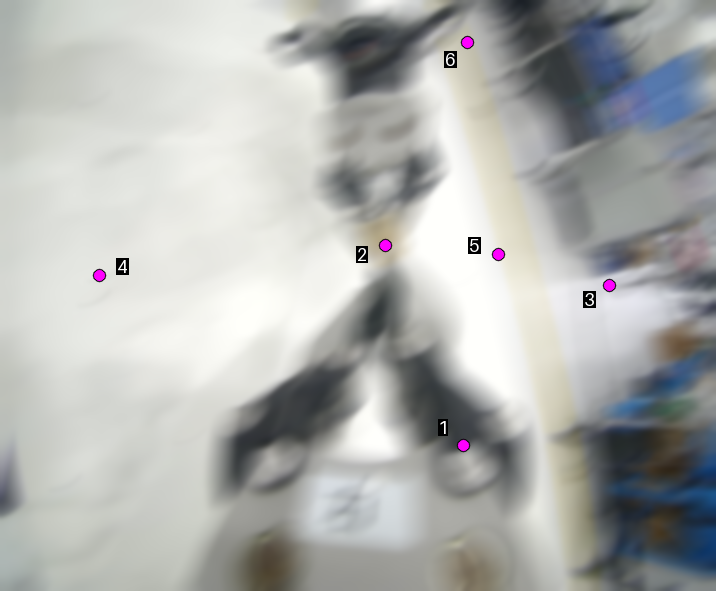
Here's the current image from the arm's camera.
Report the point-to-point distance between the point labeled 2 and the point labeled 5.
6.0 ft
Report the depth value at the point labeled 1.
0.2 ft
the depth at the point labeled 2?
0.6 ft
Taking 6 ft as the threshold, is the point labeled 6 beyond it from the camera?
yes
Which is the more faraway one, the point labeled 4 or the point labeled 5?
the point labeled 5
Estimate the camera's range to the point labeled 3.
9.3 ft
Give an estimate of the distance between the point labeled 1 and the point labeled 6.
11.3 ft
